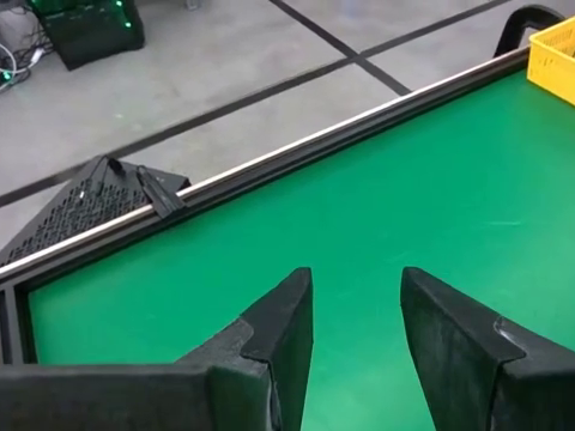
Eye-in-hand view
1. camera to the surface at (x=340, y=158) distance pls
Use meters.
0.452 m
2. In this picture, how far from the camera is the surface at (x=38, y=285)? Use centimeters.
38.7 cm
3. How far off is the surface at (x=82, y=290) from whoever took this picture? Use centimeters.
38.0 cm
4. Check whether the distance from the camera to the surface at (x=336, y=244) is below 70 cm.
yep
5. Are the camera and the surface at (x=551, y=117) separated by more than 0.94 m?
nope
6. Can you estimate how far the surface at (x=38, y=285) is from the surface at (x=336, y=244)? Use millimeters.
286 mm
